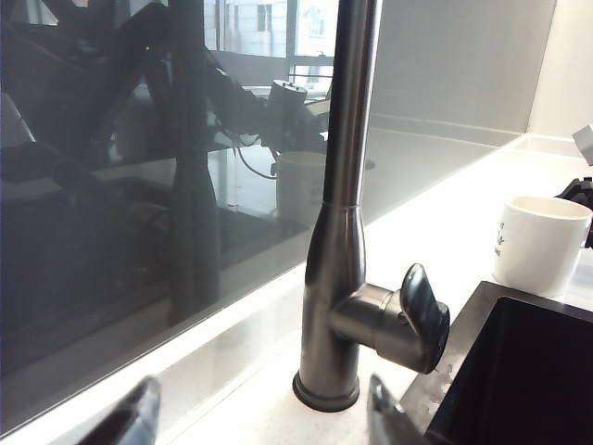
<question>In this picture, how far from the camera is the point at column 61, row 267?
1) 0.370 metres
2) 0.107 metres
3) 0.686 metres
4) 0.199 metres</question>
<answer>4) 0.199 metres</answer>
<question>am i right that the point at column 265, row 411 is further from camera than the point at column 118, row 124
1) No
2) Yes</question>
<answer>2) Yes</answer>
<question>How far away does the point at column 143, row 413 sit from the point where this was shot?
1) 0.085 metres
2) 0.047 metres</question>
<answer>1) 0.085 metres</answer>
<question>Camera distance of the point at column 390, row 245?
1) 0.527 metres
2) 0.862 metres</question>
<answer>1) 0.527 metres</answer>
